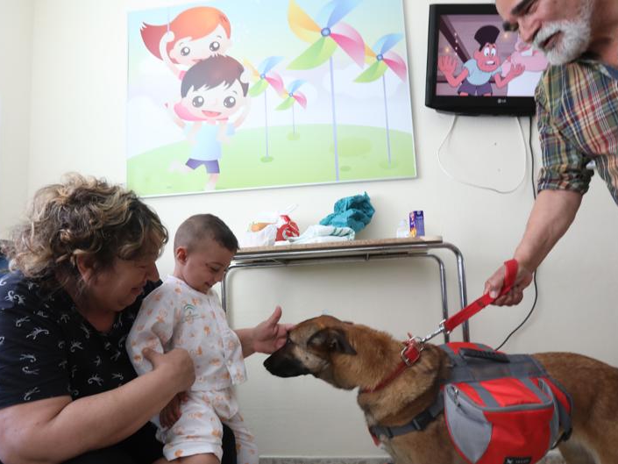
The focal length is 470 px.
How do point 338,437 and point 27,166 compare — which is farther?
point 27,166

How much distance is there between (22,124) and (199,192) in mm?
1265

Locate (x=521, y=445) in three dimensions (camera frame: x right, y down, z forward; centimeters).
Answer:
(61, 61, 136)

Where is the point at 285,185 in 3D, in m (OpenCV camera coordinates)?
(-0.13, -0.26, 2.69)

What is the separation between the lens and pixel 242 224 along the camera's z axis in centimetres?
271

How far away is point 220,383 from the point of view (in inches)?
57.8

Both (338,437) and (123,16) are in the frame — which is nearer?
(338,437)

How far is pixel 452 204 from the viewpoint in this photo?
258 centimetres

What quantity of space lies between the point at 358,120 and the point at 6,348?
2096mm

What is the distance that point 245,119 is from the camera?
2.78 metres

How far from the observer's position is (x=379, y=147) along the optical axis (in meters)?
2.64

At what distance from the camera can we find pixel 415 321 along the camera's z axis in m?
2.51

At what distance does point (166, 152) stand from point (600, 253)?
247cm

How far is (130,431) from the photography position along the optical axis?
3.48ft

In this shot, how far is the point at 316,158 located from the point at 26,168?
186 centimetres

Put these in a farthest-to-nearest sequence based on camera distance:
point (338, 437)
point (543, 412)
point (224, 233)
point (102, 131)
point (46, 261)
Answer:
point (102, 131) > point (338, 437) > point (224, 233) > point (543, 412) > point (46, 261)

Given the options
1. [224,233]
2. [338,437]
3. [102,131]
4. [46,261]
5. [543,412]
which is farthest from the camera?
[102,131]

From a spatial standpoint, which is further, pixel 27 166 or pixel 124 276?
pixel 27 166

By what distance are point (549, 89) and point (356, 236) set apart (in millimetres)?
1278

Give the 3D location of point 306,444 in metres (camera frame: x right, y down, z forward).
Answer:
(-0.01, 1.11, 2.50)

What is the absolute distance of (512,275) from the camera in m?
1.44

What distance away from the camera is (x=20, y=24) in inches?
119

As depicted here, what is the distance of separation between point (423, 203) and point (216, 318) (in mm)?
1451
